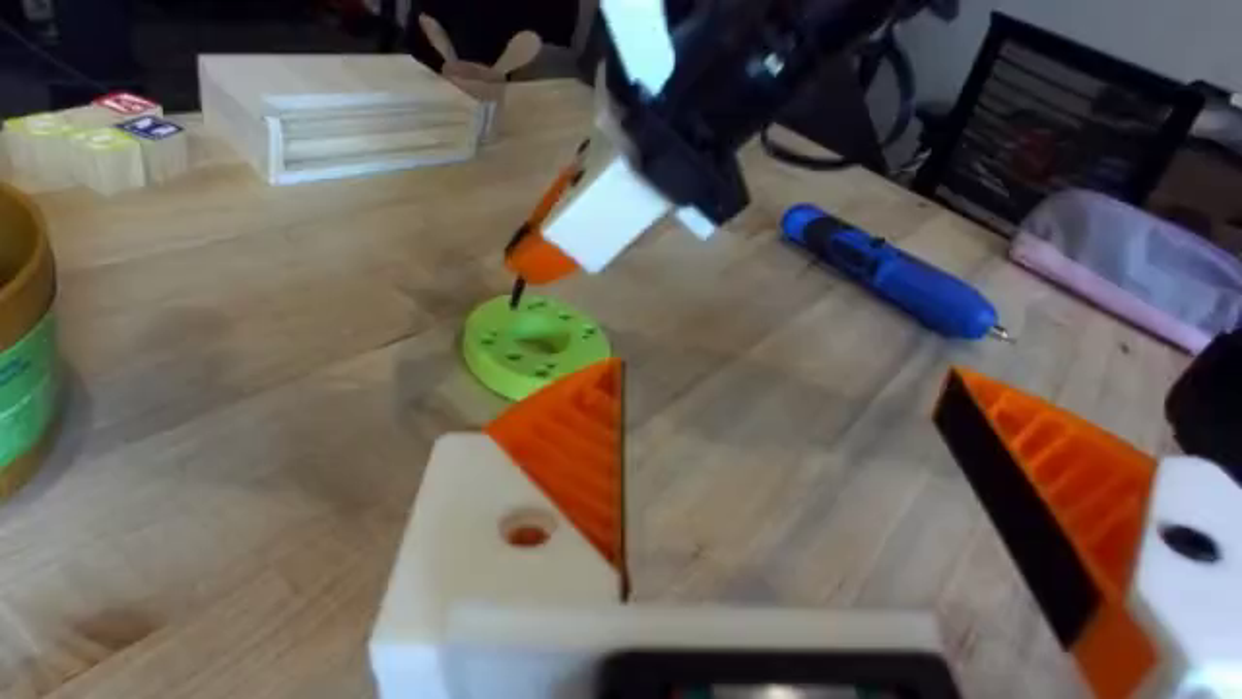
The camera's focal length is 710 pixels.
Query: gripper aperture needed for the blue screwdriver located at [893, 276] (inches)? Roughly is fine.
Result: 2 inches
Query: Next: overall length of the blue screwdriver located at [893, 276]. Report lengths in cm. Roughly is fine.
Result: 23 centimeters
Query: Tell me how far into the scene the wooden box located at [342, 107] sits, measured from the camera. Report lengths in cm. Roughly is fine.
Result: 56 centimeters
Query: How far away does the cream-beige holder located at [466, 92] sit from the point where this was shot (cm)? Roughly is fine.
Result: 65 centimeters
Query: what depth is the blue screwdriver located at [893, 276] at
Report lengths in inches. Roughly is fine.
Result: 25 inches
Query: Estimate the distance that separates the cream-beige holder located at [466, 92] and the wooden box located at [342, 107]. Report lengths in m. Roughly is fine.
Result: 0.13 meters
